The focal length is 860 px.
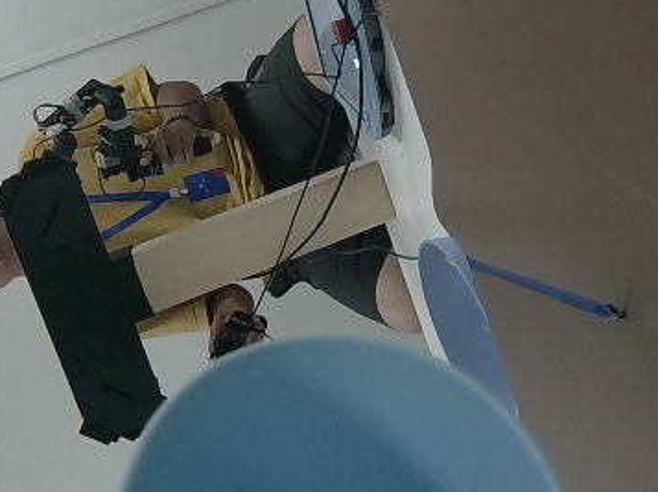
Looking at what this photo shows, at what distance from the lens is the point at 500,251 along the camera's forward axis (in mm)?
624

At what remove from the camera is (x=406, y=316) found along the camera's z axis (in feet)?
4.742

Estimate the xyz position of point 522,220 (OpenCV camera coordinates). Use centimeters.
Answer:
(12.4, -1.7, 56.1)

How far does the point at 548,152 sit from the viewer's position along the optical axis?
48.8cm

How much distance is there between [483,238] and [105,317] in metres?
0.740

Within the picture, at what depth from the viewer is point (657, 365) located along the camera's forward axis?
1.529 ft

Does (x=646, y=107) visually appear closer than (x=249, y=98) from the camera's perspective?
Yes

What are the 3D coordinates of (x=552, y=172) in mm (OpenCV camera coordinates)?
(126, -42, 492)

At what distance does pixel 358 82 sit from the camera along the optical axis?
43.58 inches

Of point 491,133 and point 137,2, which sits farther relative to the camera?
point 137,2

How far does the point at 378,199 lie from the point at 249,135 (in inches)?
18.05

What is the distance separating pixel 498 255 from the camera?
62.6cm

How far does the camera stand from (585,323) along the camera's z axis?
20.95 inches

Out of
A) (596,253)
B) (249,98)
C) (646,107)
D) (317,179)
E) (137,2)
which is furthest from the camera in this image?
(137,2)

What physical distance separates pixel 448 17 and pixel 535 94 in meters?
0.101

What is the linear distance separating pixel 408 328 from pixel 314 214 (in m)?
0.313

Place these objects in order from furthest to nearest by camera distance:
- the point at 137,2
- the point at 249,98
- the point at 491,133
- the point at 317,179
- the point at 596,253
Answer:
1. the point at 137,2
2. the point at 249,98
3. the point at 317,179
4. the point at 491,133
5. the point at 596,253

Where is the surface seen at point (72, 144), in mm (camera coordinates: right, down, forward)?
(-388, -153, 1272)

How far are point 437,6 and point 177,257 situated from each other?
0.773 meters

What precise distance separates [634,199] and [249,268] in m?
0.890

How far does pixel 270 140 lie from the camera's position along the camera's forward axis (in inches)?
62.23

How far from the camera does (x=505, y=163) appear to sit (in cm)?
55.0

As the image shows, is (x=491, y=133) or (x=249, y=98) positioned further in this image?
(x=249, y=98)
